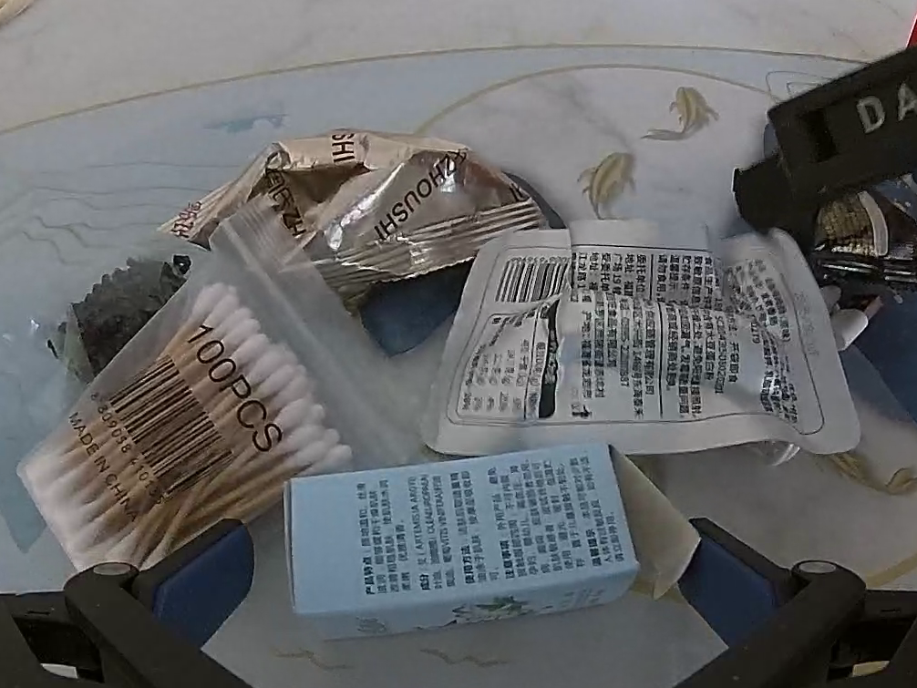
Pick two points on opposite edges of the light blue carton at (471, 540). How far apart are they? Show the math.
True size ≈ 6.9 cm
Opposite edges: (288, 563), (627, 521)
Size in the image = √((627 - 288)² + (563 - 521)²) = 342 px
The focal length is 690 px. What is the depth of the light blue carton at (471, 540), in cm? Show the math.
Depth = focal length × true size / size in the image = 690 × 6.9 / 342 = 13.9 cm
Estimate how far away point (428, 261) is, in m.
0.20
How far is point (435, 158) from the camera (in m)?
0.19
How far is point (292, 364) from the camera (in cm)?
16.6
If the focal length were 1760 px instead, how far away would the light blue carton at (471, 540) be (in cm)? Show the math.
Depth = focal length × true size / size in the image = 1760 × 6.9 / 342 = 35.5 cm
